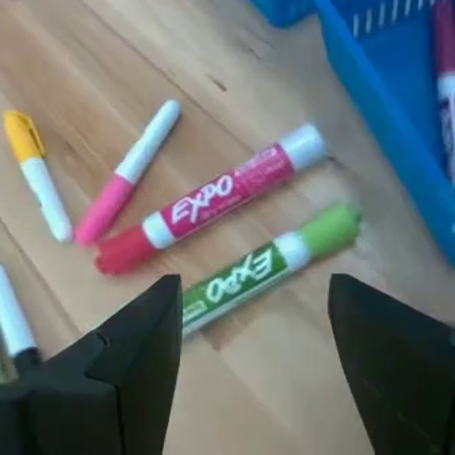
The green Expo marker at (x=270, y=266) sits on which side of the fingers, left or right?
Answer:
Right.
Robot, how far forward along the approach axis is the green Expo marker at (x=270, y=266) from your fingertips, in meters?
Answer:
~0.073 m.
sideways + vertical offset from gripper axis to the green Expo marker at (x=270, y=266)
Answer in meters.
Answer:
Right by 0.013 m; down by 0.031 m.
